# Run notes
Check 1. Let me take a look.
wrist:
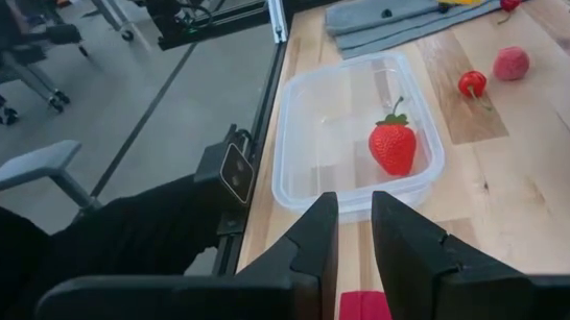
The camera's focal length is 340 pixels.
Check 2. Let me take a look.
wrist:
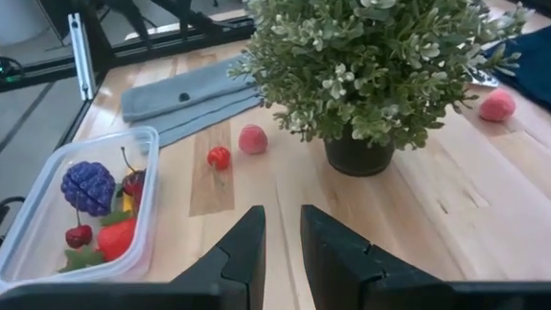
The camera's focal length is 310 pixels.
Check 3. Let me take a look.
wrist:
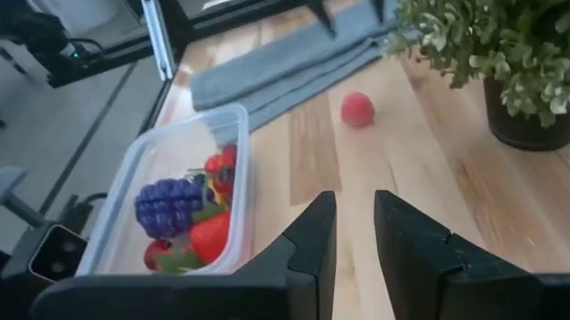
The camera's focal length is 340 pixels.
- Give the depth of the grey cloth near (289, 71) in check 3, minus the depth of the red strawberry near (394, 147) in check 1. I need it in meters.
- 0.158 m
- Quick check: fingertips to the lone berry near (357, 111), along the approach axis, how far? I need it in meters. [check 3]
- approximately 0.213 m
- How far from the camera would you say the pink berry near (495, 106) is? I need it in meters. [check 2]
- approximately 0.320 m
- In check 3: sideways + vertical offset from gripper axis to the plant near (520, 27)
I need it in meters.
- right 0.084 m; up 0.052 m
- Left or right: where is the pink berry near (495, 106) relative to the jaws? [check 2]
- right
